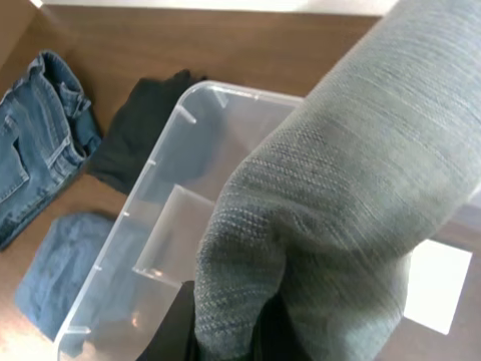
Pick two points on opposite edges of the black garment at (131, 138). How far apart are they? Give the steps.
Real size ≈ 18.5 cm
Edges: (104, 182), (170, 78)
Size in the image = √((170 - 104)² + (182 - 78)²) = 123 px
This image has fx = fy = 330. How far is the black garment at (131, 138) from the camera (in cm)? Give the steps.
Depth = focal length · real size / size in the image = 330 · 18.5 / 123 = 49.6 cm
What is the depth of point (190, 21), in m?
0.548
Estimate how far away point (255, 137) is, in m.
0.336
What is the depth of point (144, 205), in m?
0.295
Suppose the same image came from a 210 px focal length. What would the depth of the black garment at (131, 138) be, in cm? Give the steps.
Depth = focal length · real size / size in the image = 210 · 18.5 / 123 = 31.6 cm
